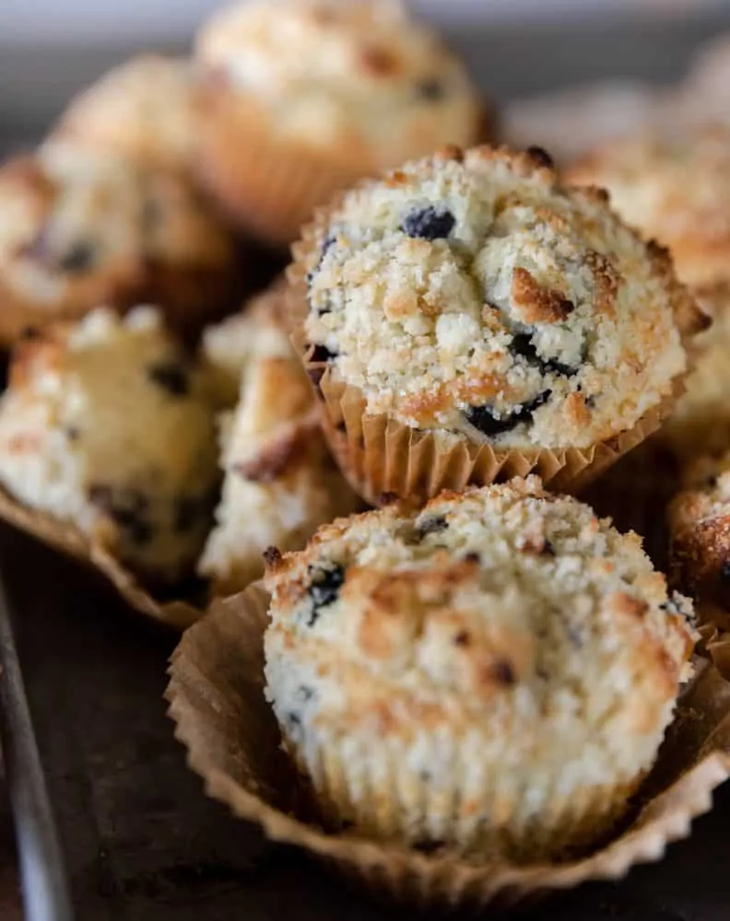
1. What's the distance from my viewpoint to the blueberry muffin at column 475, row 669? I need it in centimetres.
around 29.6cm
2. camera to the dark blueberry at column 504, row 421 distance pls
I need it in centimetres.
around 33.9cm
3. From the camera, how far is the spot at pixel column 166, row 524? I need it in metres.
around 0.404m
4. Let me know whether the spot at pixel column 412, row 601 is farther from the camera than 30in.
no
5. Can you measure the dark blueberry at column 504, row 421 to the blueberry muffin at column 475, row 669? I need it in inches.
around 2.3in
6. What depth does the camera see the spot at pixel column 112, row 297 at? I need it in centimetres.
around 46.6cm
